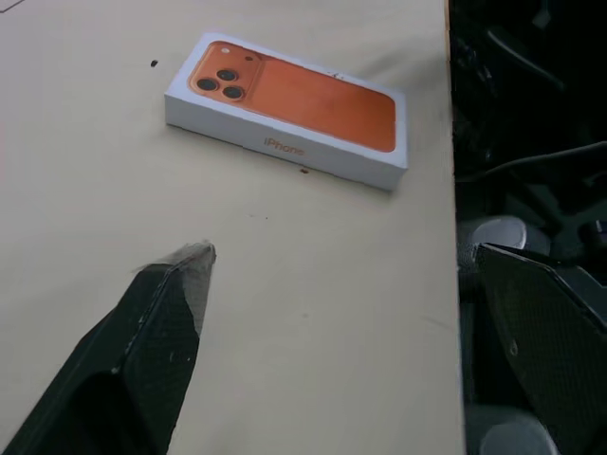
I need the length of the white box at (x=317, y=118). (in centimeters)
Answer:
about 18.0cm
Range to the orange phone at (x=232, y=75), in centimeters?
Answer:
about 28.1cm
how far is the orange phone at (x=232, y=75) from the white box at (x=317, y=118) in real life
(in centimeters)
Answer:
about 7.2cm
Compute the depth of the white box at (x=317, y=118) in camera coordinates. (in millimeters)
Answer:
about 279mm
